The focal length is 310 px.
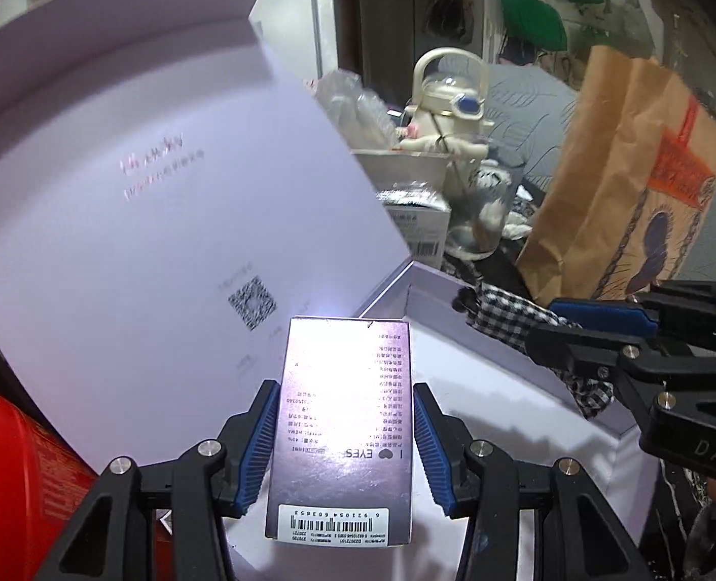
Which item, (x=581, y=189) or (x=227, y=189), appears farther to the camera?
(x=581, y=189)

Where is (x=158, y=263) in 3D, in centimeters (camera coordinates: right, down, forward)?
(-8.4, -1.3, 11.2)

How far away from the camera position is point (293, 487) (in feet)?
0.289

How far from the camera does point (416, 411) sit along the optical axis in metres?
0.105

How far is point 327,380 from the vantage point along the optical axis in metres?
0.111

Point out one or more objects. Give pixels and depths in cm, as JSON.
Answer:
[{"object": "small purple box", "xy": [343, 421], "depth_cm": 10.2}, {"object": "cloth", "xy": [505, 315], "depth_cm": 12.0}]

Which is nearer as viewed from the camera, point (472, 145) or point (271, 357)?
point (271, 357)

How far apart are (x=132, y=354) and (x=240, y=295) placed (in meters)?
0.057

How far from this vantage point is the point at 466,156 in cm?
30.3

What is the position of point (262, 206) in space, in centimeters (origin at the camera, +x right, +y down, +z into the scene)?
(-4.7, -4.2, 14.6)

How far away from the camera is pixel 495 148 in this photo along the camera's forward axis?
0.957 feet

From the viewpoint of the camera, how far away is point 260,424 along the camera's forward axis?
0.287 ft

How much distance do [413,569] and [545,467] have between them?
0.390ft

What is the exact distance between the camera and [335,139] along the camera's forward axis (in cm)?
18.2

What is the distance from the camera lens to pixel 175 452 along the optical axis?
0.106 meters

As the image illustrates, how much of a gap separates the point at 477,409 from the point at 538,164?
498 millimetres

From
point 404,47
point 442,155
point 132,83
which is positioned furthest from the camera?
point 404,47

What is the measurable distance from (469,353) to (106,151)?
261 mm
